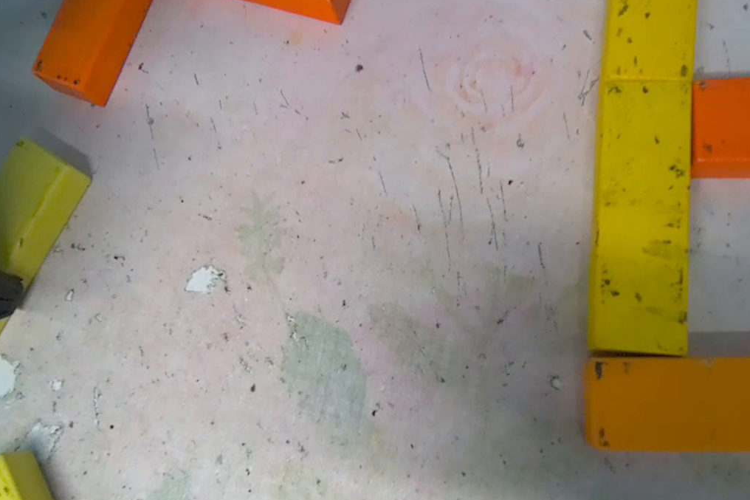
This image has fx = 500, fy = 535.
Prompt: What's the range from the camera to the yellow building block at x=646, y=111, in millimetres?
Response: Roughly 176 millimetres from the viewpoint.

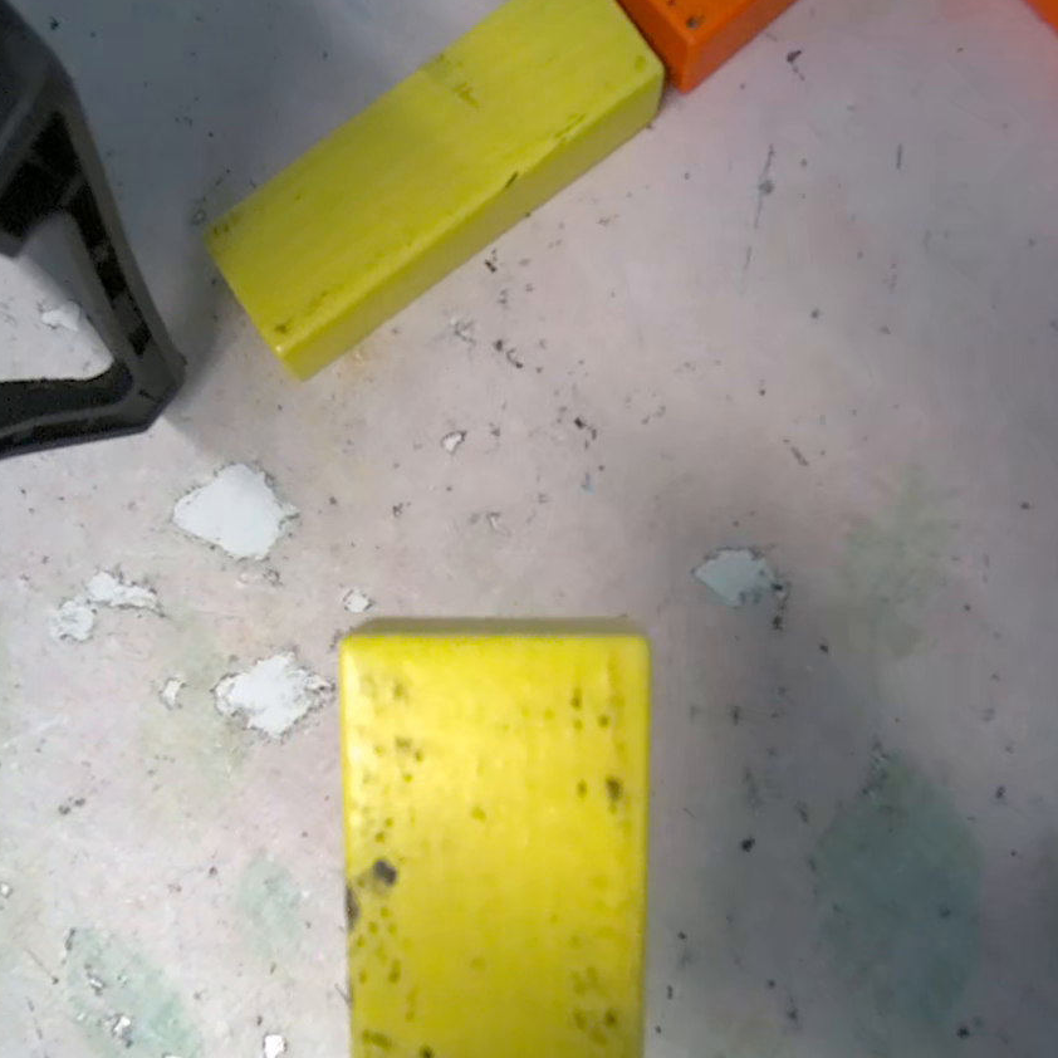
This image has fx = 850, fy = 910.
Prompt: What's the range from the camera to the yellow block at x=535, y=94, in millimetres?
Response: Roughly 159 millimetres from the viewpoint.

